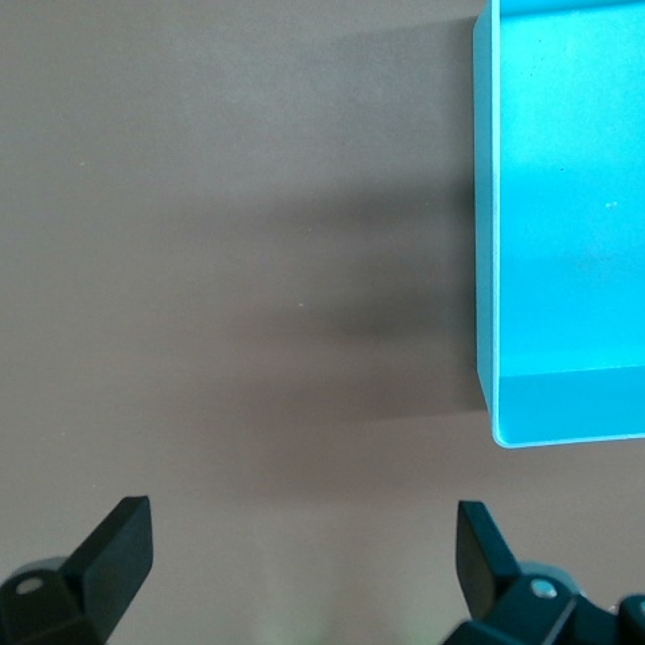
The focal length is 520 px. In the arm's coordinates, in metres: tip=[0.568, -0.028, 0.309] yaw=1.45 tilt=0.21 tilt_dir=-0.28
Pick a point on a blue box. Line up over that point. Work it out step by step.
Blue box: at (622, 121)
Going straight down, the gripper lands at: (339, 279)
Gap right in the picture ≈ 0.226 m
Gap up in the picture ≈ 0.128 m
Picture right, in the arm's axes = (cos(yaw), sin(yaw)) = (cos(1.45), sin(1.45)) = (0.121, 0.993)
Picture up, in the arm's axes = (-sin(yaw), cos(yaw)) = (-0.993, 0.121)
Move = gap right · picture right + gap up · picture up = 0.226 · (0.121, 0.993) + 0.128 · (-0.993, 0.121) = (-0.100, 0.240) m
Goal = tip + move = (0.568, -0.028) + (-0.100, 0.240) = (0.468, 0.212) m
Length of the move = √((-0.100)² + 0.240²) = 0.260 m
Already lined up (within 0.02 m)? 0.260 ≥ 0.02, so no
